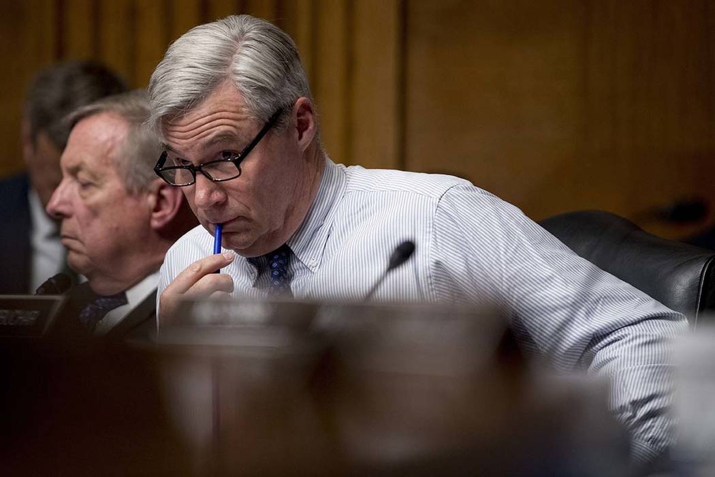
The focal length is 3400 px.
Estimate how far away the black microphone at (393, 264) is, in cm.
311.6
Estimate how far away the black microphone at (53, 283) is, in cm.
348.6
